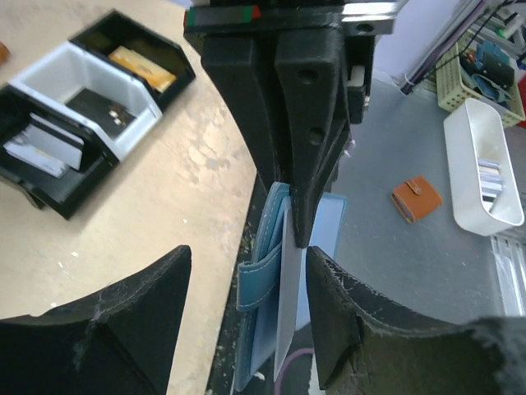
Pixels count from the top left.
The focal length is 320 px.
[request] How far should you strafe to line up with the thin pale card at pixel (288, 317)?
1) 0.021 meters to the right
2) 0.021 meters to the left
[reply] 1
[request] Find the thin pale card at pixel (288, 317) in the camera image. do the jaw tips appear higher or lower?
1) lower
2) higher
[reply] 2
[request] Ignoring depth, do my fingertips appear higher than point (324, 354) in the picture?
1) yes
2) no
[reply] 1
